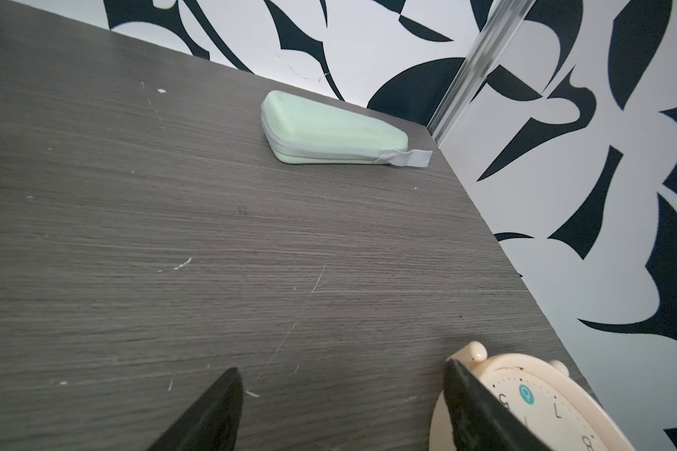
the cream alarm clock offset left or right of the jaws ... right 12.5 cm
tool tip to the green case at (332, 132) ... 21.0 cm
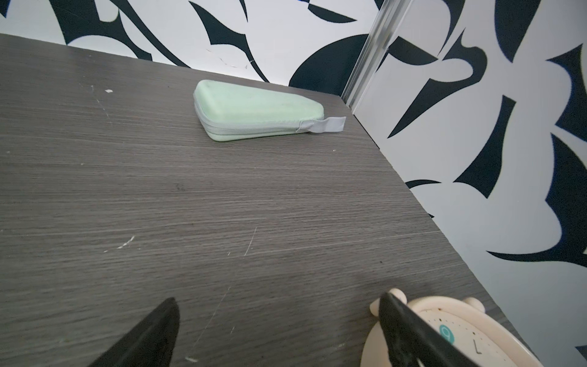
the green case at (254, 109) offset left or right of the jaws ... left 3.3 cm
